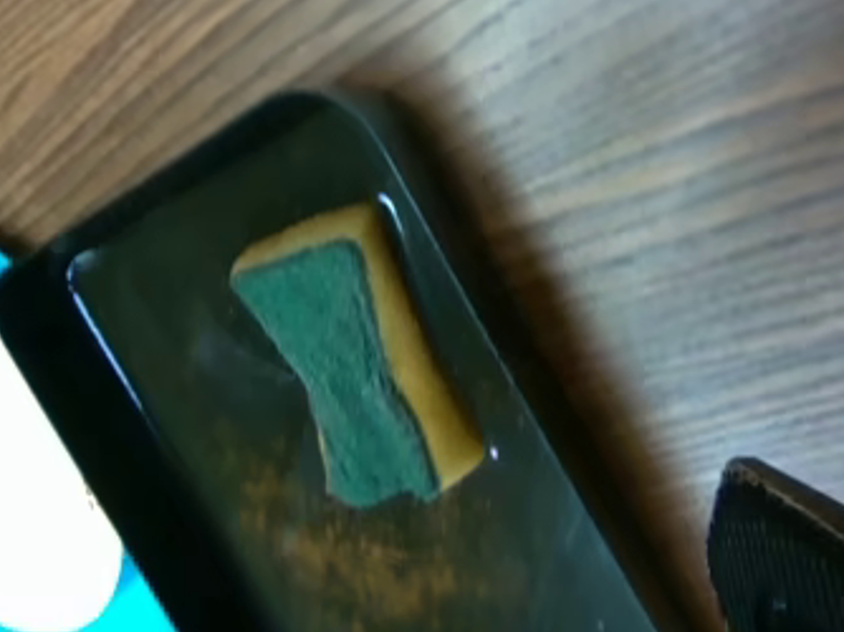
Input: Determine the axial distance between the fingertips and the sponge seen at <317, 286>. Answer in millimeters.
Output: approximately 150 mm
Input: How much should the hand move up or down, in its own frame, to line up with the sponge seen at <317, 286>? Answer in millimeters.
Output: 60 mm down
